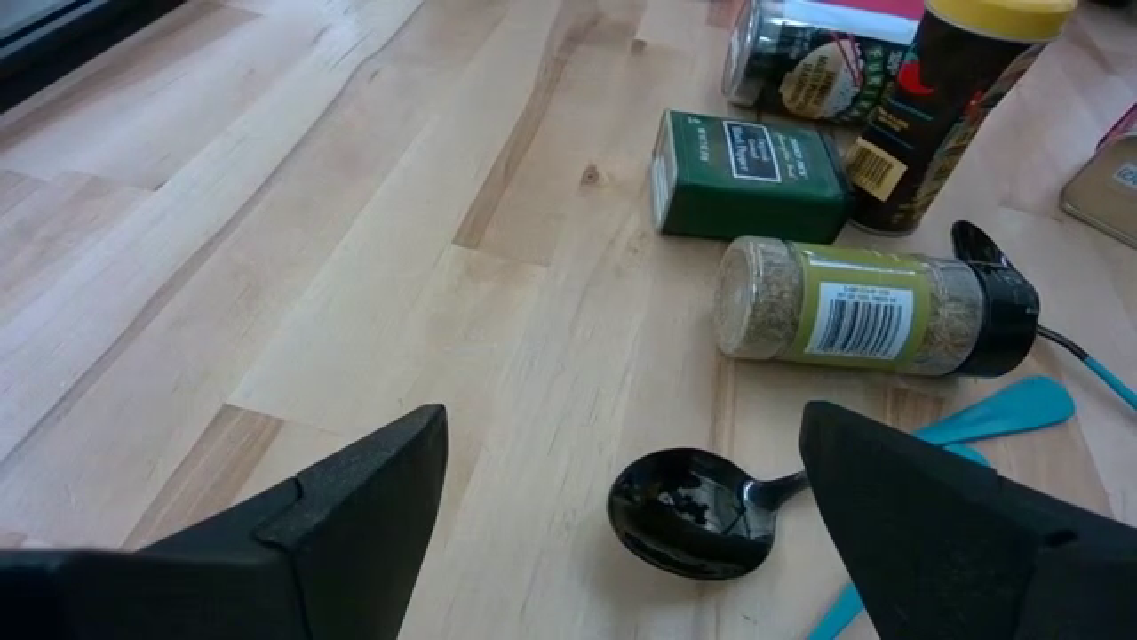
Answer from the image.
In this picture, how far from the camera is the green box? 9.7 inches
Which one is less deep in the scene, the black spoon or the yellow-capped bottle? the black spoon
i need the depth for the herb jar 7.7 inches
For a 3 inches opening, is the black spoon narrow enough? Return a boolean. true
